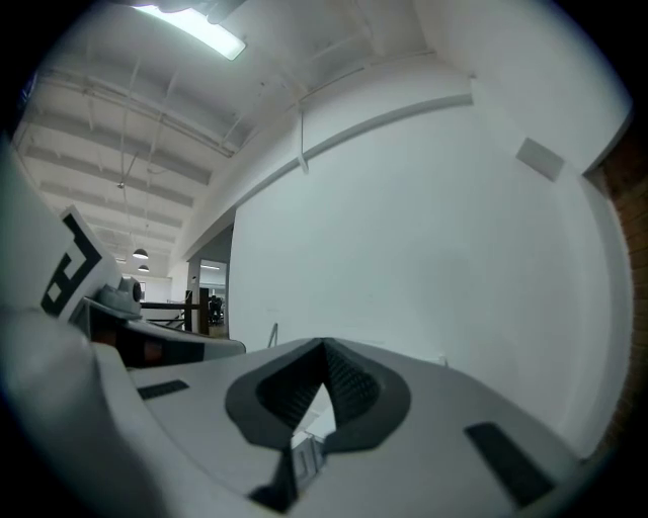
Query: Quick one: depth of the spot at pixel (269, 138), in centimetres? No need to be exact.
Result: Somewhere near 143 centimetres.
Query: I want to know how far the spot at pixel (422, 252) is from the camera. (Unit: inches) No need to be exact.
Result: About 22 inches.
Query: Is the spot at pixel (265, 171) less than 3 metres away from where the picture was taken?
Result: yes
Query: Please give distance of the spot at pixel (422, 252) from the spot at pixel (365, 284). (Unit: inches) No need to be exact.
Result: It comes to 11 inches.
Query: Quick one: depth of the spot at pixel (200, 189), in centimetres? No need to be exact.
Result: Roughly 293 centimetres from the viewpoint.
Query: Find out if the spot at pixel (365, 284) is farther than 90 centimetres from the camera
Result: no
